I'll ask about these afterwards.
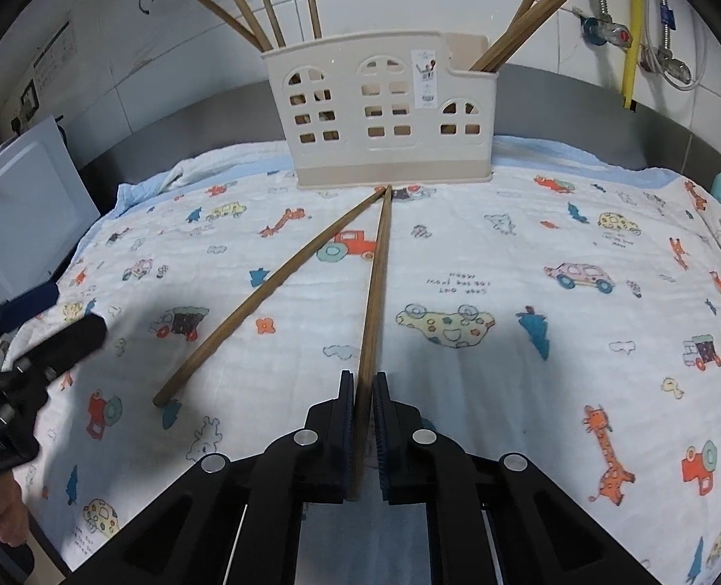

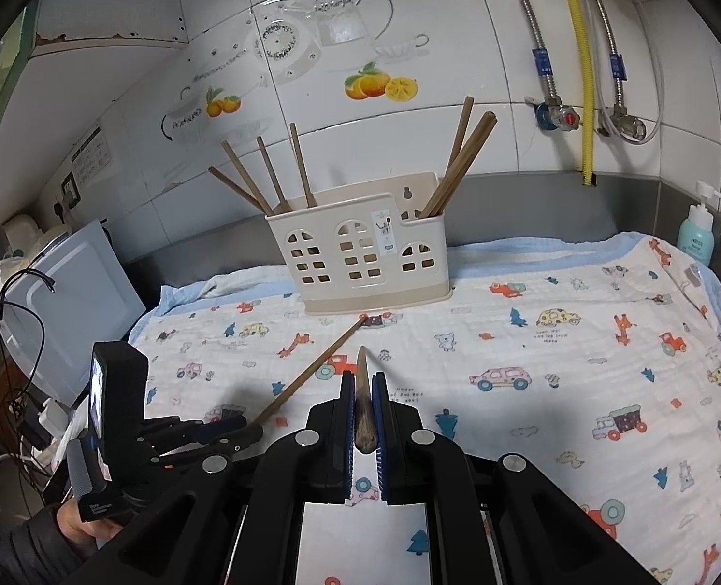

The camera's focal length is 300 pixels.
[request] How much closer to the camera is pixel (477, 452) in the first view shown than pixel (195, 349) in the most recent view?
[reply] 11.1 in
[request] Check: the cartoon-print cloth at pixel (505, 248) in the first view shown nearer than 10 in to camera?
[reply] Yes
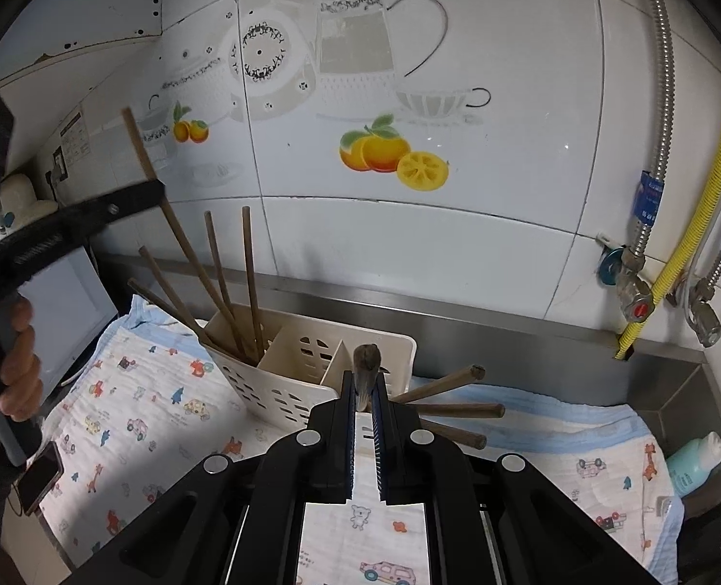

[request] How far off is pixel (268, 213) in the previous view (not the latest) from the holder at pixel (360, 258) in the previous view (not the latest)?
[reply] 4.6 in
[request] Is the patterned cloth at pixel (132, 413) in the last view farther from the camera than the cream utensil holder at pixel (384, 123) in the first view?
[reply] Yes
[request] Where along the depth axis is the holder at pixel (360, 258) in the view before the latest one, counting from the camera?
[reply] 12.9 in
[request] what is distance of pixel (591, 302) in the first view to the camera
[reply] 5.7 in
